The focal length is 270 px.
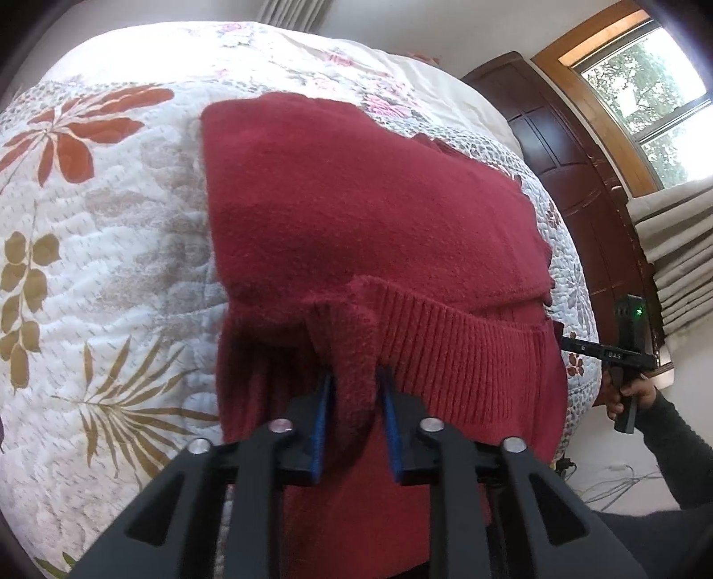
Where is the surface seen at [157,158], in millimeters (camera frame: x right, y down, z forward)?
(-131, -95, 125)

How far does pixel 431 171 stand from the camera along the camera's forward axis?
0.596 feet

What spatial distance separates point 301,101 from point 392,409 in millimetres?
207

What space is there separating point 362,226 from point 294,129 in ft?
0.260

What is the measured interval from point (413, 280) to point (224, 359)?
0.106 meters

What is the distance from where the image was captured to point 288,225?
0.394ft

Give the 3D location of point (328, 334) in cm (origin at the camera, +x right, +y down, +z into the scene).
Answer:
(-1.2, 1.4, 11.3)

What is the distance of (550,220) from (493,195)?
394 mm

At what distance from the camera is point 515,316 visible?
21.4 cm

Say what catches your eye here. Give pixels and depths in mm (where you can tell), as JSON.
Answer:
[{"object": "red sweater", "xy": [370, 214], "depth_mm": 140}, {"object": "quilted bed", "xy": [103, 214]}]

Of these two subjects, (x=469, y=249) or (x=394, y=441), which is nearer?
(x=394, y=441)

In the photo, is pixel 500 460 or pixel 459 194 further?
pixel 459 194

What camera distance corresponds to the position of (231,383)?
11.7 cm

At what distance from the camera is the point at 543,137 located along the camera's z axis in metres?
0.840

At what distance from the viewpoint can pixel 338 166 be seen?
0.142 metres

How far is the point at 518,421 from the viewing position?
0.609 ft

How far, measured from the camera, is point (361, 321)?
0.111m

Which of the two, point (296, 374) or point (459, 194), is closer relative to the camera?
point (296, 374)
